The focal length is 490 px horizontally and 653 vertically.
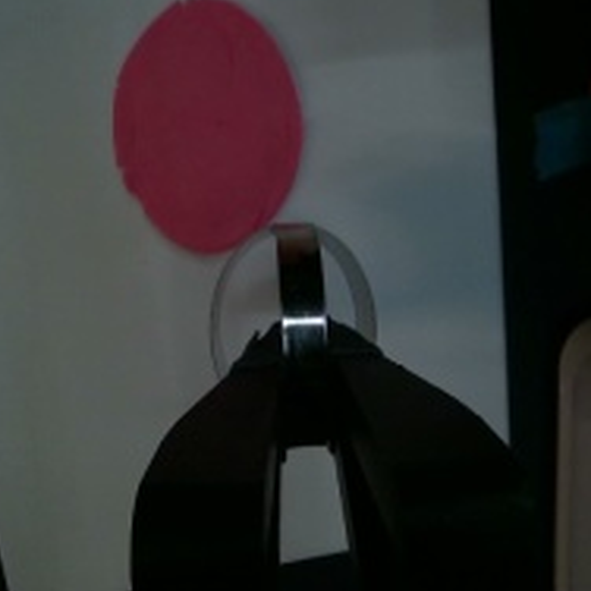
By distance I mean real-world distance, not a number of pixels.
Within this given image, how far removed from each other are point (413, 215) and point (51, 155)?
0.165m

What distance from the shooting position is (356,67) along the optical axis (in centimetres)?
21.7

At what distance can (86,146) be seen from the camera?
0.705 feet

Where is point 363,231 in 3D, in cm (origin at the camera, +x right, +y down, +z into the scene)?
(3.1, -2.2, 22.8)

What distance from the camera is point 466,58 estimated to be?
219 millimetres

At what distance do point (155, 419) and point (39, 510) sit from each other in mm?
72

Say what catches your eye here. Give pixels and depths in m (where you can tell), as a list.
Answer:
- flat red dough disc [212, 121]: 0.213 m
- round metal cutter [309, 287]
- white cutting board [51, 297]: 0.225 m

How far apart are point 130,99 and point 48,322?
0.288 ft

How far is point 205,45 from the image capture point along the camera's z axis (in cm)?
20.9

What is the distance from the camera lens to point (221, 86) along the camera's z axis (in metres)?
0.212

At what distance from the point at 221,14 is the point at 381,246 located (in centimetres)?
10.5

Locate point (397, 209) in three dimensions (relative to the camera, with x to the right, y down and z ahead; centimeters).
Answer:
(4.7, -3.0, 22.8)

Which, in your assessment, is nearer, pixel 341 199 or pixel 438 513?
pixel 438 513

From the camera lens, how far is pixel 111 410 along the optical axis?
0.773ft

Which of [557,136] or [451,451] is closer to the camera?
[451,451]

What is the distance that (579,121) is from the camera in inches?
9.01

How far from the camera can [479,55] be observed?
0.220m
